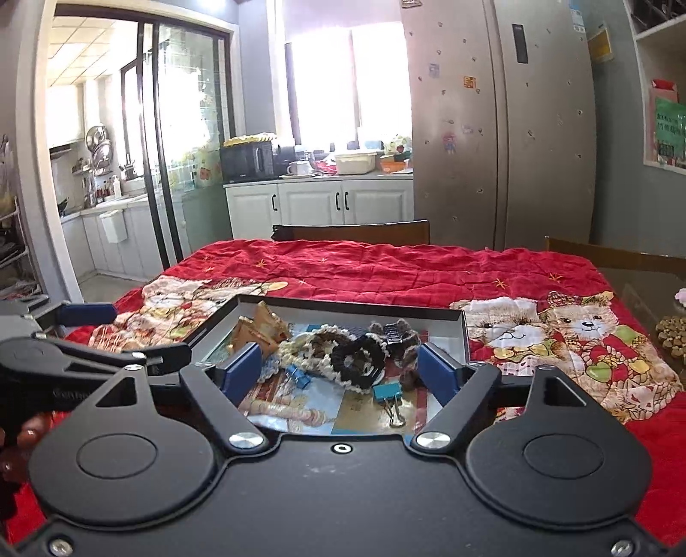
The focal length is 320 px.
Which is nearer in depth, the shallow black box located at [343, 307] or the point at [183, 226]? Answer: shallow black box located at [343, 307]
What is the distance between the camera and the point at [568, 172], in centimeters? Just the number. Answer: 114.9
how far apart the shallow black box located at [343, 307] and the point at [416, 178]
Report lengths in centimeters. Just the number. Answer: 115.4
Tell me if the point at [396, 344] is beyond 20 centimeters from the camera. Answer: Yep
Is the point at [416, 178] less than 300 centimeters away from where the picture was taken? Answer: Yep
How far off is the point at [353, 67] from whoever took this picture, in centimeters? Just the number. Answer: 201.5
